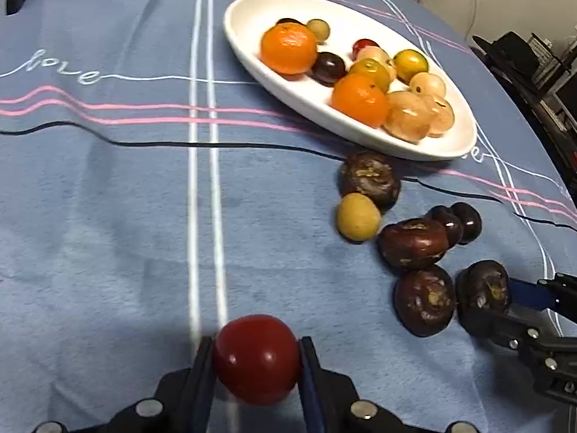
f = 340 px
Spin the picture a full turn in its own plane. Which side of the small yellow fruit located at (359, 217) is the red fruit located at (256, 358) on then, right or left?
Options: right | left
left
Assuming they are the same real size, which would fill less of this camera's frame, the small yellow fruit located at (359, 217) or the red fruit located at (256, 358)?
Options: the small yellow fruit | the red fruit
the small yellow fruit
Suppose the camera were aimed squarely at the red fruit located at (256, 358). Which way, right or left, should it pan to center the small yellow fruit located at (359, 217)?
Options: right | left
right
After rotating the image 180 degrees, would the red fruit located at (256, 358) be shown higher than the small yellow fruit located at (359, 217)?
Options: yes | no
yes
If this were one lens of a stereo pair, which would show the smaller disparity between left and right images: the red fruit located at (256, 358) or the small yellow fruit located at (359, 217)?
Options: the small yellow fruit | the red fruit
the small yellow fruit
